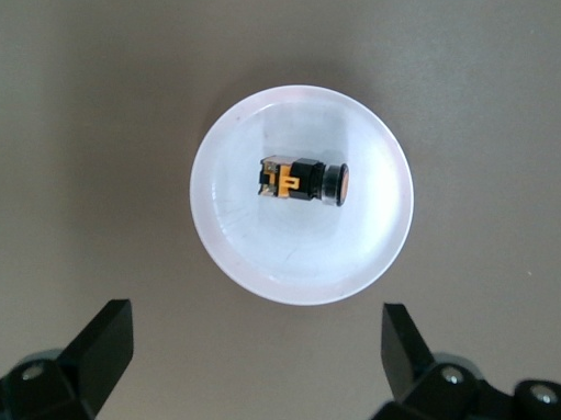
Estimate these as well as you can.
**Direction to move the orange switch @ (303,183) so it's aligned with the gripper (right/left, image frame)?**
left

**In the image, should the orange switch @ (303,183) move up or down to reach the pink plate @ (265,254)?**
down

